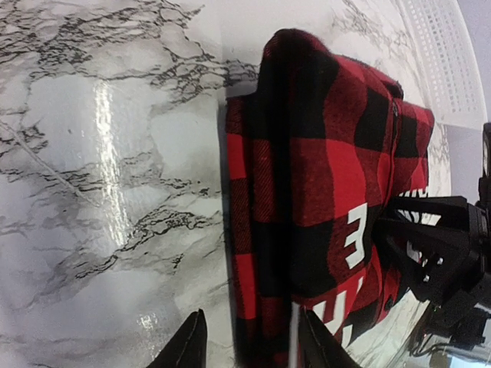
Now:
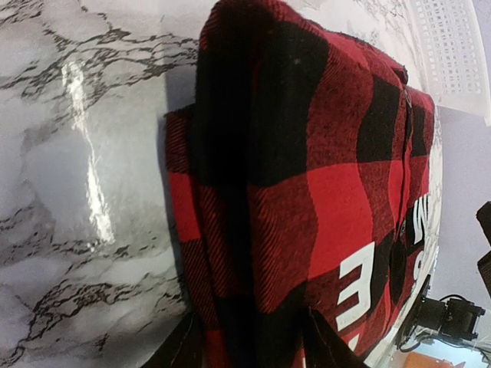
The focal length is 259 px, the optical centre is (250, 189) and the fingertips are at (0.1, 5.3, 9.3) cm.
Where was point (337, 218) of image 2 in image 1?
[344, 175]
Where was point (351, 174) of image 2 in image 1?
[351, 151]
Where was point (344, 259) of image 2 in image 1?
[351, 209]
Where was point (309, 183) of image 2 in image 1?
[327, 146]
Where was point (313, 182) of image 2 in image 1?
[329, 147]
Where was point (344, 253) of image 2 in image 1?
[351, 204]
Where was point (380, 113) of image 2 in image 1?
[373, 115]
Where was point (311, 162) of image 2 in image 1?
[327, 134]
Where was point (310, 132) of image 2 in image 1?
[325, 115]
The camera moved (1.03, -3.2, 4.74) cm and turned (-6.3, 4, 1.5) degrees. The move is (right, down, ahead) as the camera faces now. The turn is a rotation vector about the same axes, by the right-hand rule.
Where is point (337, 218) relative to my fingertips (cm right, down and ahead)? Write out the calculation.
Same point in image 1: (344, 175)
Lens distortion: small
Corrected for the turn = (344, 175) rotated by (6.3, -4, -1.5) degrees = (324, 145)
Disparity in y = 145 - 218 = -73 px
Pixels from centre = 145 - 189 = -44 px
Depth = (focal length * move down - pixels from centre * move ahead) / disparity = (259 * (-3.2) - (-44) * 4.74) / (-73) = (-828.8 - (-208.56)) / (-73) = -620.24 / (-73) = 8.5 cm
Right of the camera: about 3.0 cm
Down from the camera: about 1.0 cm
Offset = (right, down, depth) - fingertips = (3.0, 1.0, 8.5) - (0.1, 5.3, 9.3) = (2.9, -4.3, -0.8) cm
If I closed now, would that point be between the fingertips? no
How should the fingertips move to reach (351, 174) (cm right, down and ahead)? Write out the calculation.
Same point in image 1: (351, 151)
Lens distortion: small
Corrected for the turn = (351, 151) rotated by (6.3, -4, -1.5) degrees = (331, 120)
Disparity in y = 120 - 174 = -54 px
Pixels from centre = 120 - 189 = -69 px
Depth = (focal length * move down - pixels from centre * move ahead) / disparity = (259 * (-3.2) - (-69) * 4.74) / (-54) = (-828.8 - (-327.06)) / (-54) = -501.74 / (-54) = 9.3 cm
Right of the camera: about 3.8 cm
Down from the camera: about -0.6 cm
Offset = (right, down, depth) - fingertips = (3.8, -0.6, 9.3) - (0.1, 5.3, 9.3) = (3.7, -5.9, 0.0) cm
If I closed now, would that point be between the fingertips? no
